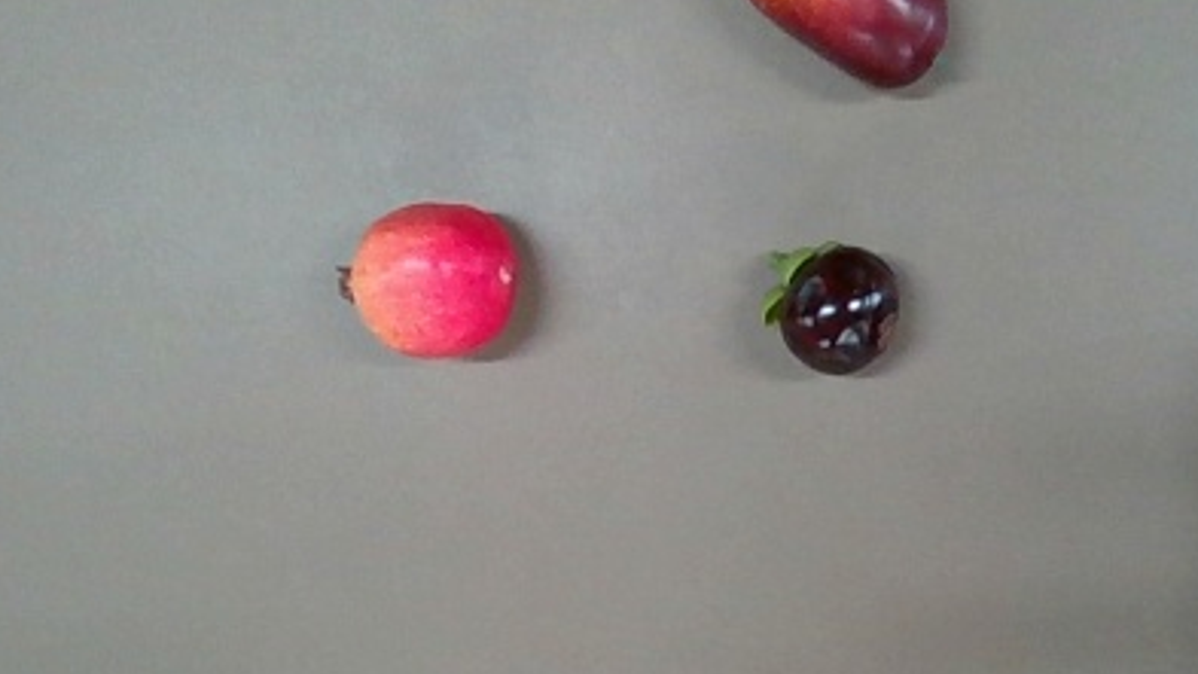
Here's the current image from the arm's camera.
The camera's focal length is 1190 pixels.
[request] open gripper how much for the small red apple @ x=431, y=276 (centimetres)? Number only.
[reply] 8.5
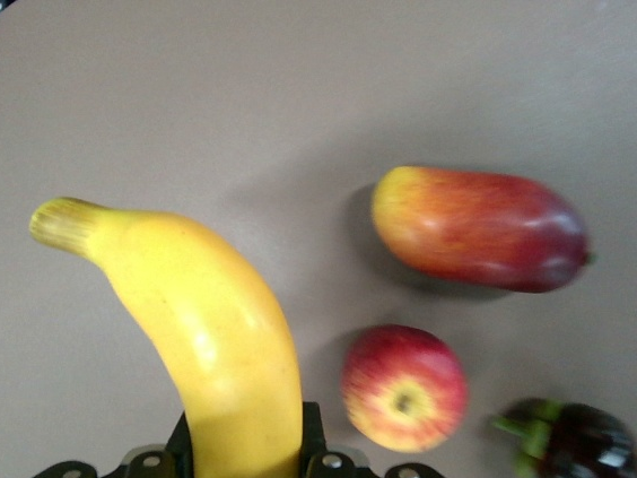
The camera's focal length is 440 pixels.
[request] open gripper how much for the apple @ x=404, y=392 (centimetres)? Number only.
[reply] 7.0
